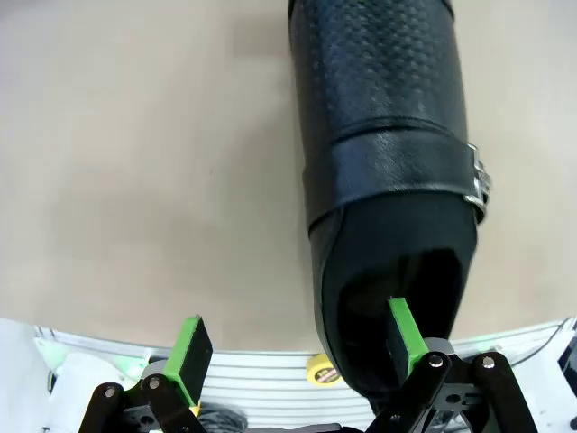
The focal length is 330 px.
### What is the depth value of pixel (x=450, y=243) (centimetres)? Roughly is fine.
11 centimetres, roughly.

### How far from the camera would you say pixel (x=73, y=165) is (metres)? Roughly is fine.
Looks like 0.18 metres.

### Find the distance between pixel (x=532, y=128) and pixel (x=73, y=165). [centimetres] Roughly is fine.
I get 31 centimetres.

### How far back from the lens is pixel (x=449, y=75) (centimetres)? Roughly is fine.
Close to 11 centimetres.

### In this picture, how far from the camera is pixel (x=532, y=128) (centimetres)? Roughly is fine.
It's about 18 centimetres away.

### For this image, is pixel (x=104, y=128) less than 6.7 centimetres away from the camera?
no

